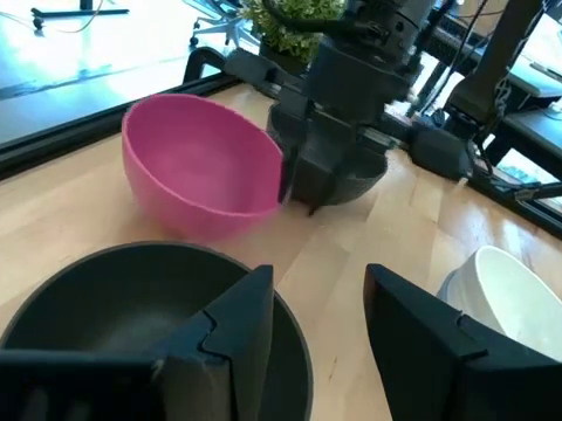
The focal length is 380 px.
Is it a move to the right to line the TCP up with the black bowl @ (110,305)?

No.

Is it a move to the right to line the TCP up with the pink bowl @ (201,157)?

No.

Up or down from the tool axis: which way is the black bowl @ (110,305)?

down

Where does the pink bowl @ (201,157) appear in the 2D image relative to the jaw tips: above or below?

Above.

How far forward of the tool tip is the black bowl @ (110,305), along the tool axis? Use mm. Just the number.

100

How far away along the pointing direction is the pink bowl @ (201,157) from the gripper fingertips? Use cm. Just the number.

27.7

